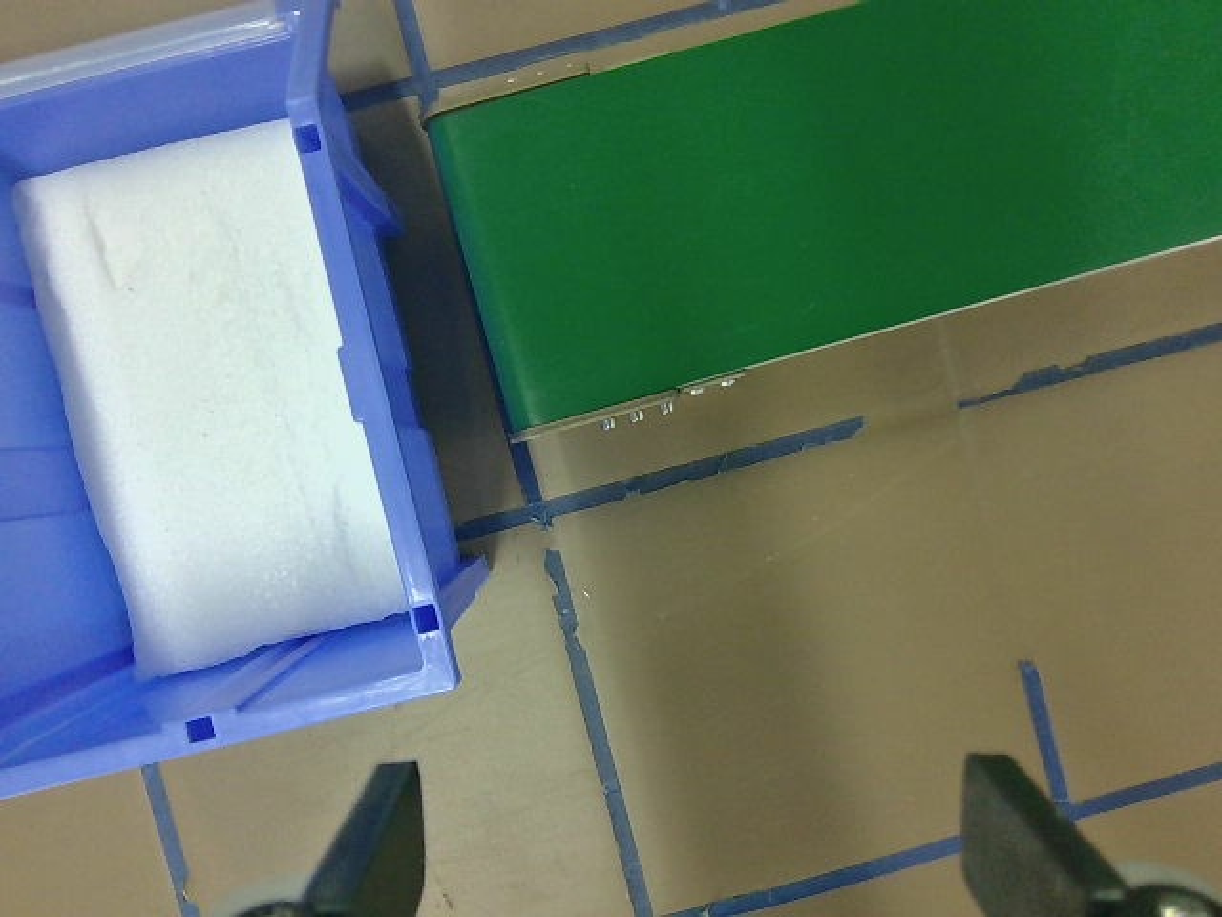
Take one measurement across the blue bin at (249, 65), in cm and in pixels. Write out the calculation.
Physical size ≈ 31.5 cm
Edges: (86, 47), (257, 736)
Size in the image = √((257 - 86)² + (736 - 47)²) = 710 px
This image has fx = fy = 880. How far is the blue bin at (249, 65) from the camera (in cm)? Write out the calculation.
Depth = focal length × physical size / size in the image = 880 × 31.5 / 710 = 39.0 cm
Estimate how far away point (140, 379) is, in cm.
44.8
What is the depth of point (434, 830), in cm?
48.7
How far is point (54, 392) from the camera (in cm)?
44.7
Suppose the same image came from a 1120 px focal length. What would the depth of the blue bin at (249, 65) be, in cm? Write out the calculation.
Depth = focal length × physical size / size in the image = 1120 × 31.5 / 710 = 49.7 cm
